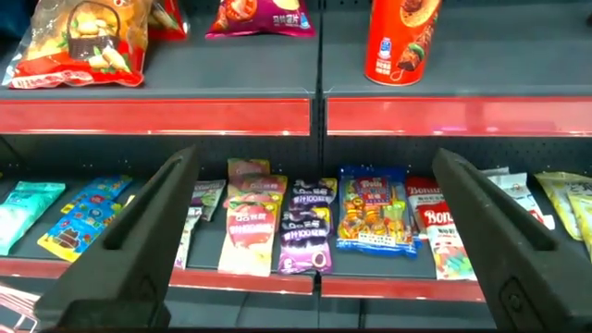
Which is closer to the camera if you compare the spot at pixel (310, 22) and the spot at pixel (30, 15)?
The spot at pixel (310, 22).
What's the z-distance of the spot at pixel (391, 152) from the camera?
~75.0 centimetres.
Need to know the nearer one: the spot at pixel (409, 177) or the spot at pixel (449, 87).
The spot at pixel (449, 87).
Estimate depth: the spot at pixel (145, 247).
~7.8 centimetres.
Can you tell how far the spot at pixel (534, 83) is from the camera?
~30.0 centimetres.
I need the actual distance from the spot at pixel (534, 83) to the spot at pixel (310, 22), not the on-screen one.
~29.9 centimetres.
What is the Euclidean distance between the spot at pixel (409, 177) and the spot at pixel (30, 15)?
~85.4 centimetres.
